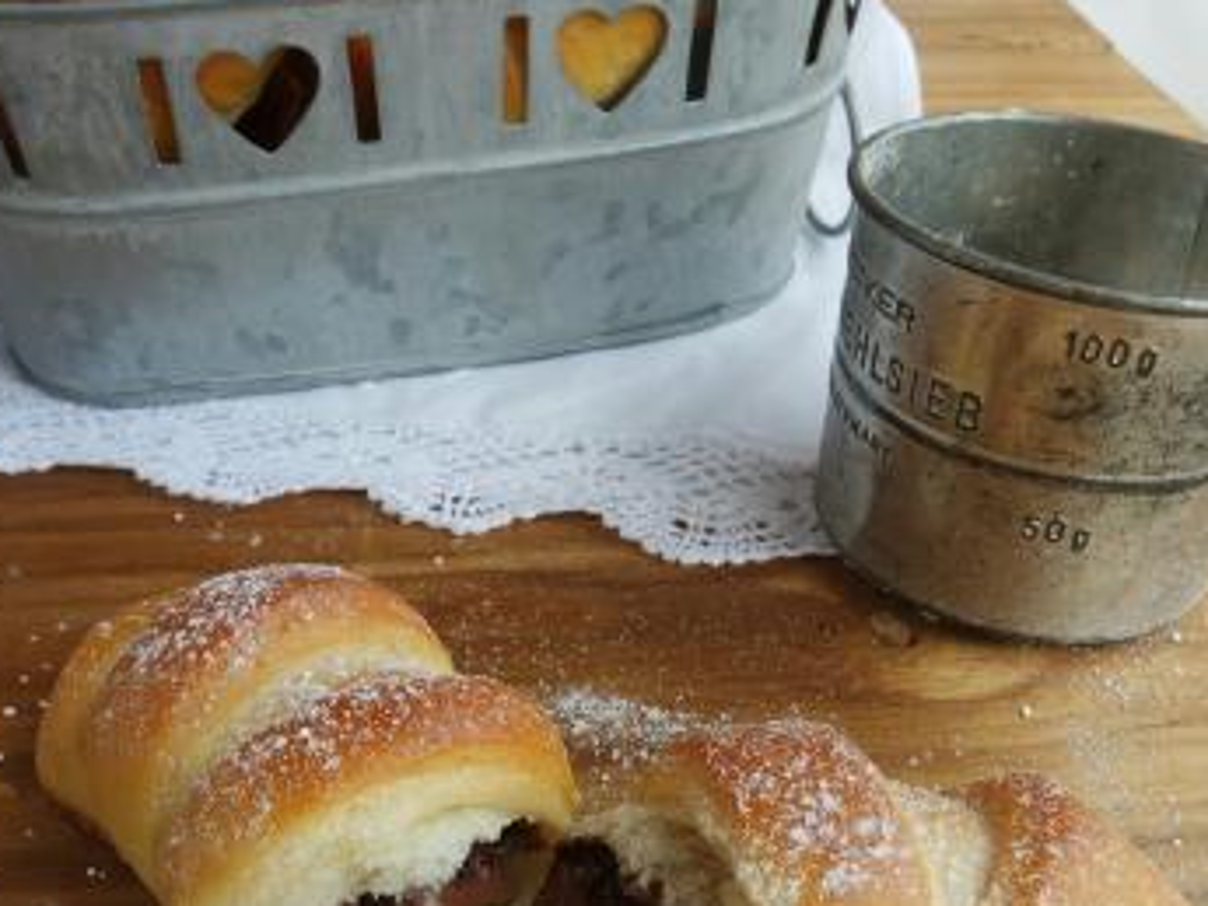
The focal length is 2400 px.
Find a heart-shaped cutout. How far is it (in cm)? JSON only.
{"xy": [260, 92], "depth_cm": 42.4}
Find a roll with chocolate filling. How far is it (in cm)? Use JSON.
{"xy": [306, 781], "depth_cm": 32.3}
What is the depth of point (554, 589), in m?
0.41
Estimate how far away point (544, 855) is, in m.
0.35
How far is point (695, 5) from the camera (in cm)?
42.7
